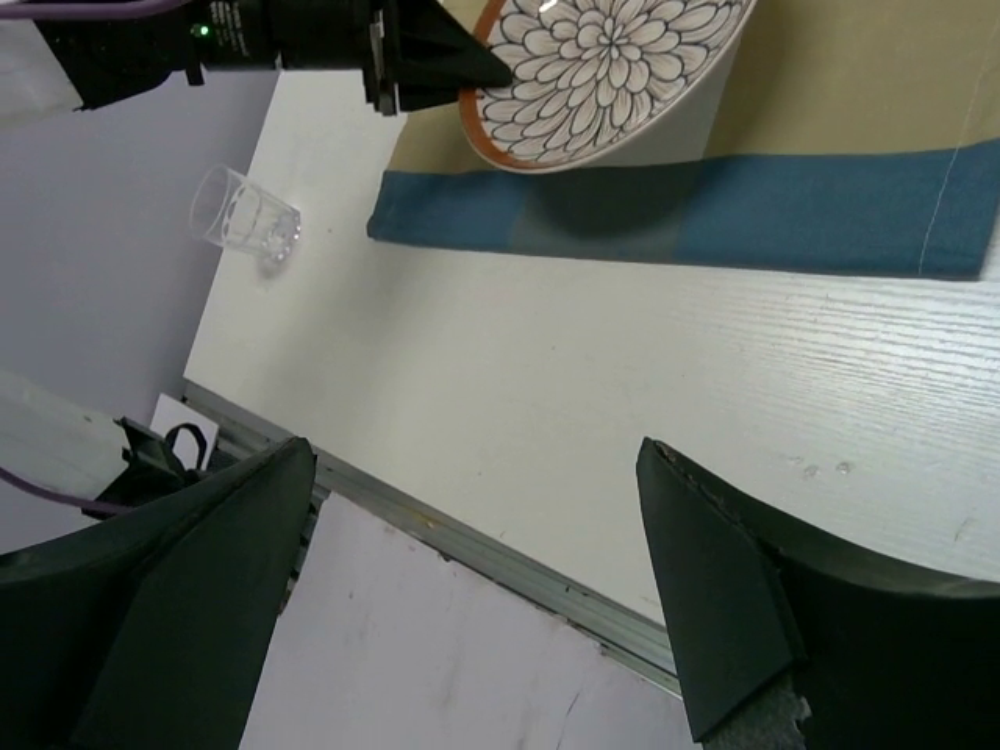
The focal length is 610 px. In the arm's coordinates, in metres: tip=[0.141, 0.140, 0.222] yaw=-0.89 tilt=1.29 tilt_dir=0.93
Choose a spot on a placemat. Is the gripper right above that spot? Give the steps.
Placemat: pixel (846, 141)
Going straight down, the gripper lands at: (761, 519)
Offset right in the picture ≈ 0.067 m
Offset up in the picture ≈ 0.185 m
Picture right, in the arm's axes = (cos(yaw), sin(yaw)) = (cos(-0.89), sin(-0.89)) = (0.629, -0.777)
Picture up, in the arm's axes = (-sin(yaw), cos(yaw)) = (0.777, 0.629)
Move = offset right × picture right + offset up × picture up = 0.067 × (0.629, -0.777) + 0.185 × (0.777, 0.629) = (0.186, 0.064) m
Goal = tip + move = (0.141, 0.140) + (0.186, 0.064) = (0.327, 0.204) m
Length of the move = √(0.186² + 0.064²) = 0.197 m
Lined up (within 0.02 m)? 0.197 ≥ 0.02, so no
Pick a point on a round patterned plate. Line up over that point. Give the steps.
Round patterned plate: pixel (599, 66)
Going straight down, the gripper lands at: (761, 519)
Offset right in the picture ≈ -0.050 m
Offset up in the picture ≈ 0.278 m
Picture right, in the arm's axes = (cos(yaw), sin(yaw)) = (cos(-0.89), sin(-0.89)) = (0.629, -0.777)
Picture up, in the arm's axes = (-sin(yaw), cos(yaw)) = (0.777, 0.629)
Move = offset right × picture right + offset up × picture up = -0.050 × (0.629, -0.777) + 0.278 × (0.777, 0.629) = (0.185, 0.214) m
Goal = tip + move = (0.141, 0.140) + (0.185, 0.214) = (0.326, 0.354) m
Length of the move = √(0.185² + 0.214²) = 0.283 m
Lined up already (within 0.02 m)? 0.283 ≥ 0.02, so no
